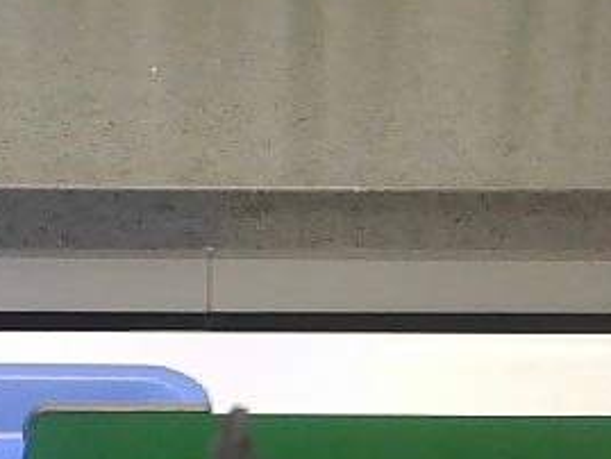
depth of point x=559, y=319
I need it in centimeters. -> ~66.1 centimeters.
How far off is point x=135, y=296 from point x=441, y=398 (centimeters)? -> ~17.9 centimeters.
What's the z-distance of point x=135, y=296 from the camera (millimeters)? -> ~630 millimeters.
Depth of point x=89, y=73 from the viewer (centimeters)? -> ~74.4 centimeters.
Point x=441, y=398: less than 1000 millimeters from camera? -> Yes.
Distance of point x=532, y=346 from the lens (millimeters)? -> ~651 millimeters.
